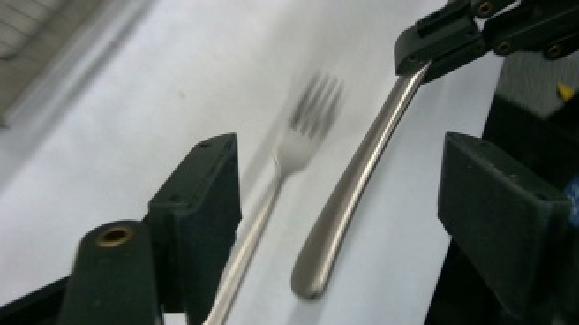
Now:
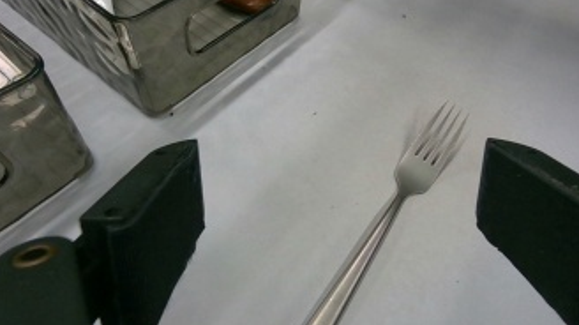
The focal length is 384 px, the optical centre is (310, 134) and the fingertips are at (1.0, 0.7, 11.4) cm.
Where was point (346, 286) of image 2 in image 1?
[231, 283]
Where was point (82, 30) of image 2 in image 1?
out of view
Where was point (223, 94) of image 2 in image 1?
[67, 88]
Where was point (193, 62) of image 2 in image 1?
[17, 50]
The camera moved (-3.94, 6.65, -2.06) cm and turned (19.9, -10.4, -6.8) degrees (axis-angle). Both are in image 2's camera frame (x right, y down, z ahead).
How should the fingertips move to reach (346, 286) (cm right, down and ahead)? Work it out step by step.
Match in image 1: (231, 283)
Lens distortion: small
Without the rotation = (231, 283) rotated by (-19.9, 10.4, 6.8) degrees = (263, 452)
Disparity in y = 452 - 286 = 166 px
Pixels from centre = 452 - 134 = 318 px
Depth = (focal length * move down - pixels from centre * move ahead) / disparity = (384 * 6.65 - 318 * (-2.06)) / 166 = (2553.6 - (-655.08)) / 166 = 3208.68 / 166 = 19.3 cm
Right of the camera = (x - centre x) * depth / focal length = (346 - 310) * 19.3 / 384 = 1.8 cm
Down from the camera = (y - centre y) * depth / focal length = (286 - 134) * 19.3 / 384 = 7.6 cm
From the fingertips = (right, down, depth) - fingertips = (1.8, 7.6, 19.3) - (1.0, 0.7, 11.4) = (0.8, 6.9, 7.9) cm
Between the fingers? no
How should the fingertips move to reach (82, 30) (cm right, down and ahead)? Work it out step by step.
Match in image 1: out of view, so can't triangulate
Estimated depth ≈ 21.7 cm
Right of the camera = (x - centre x) * depth / focal length = (82 - 310) * 21.7 / 384 = -12.9 cm
Down from the camera = (y - centre y) * depth / focal length = (30 - 134) * 21.7 / 384 = -5.9 cm
From the fingertips = (right, down, depth) - fingertips = (-12.9, -5.9, 21.7) - (1.0, 0.7, 11.4) = (-13.9, -6.6, 10.3) cm
Between the fingers? no
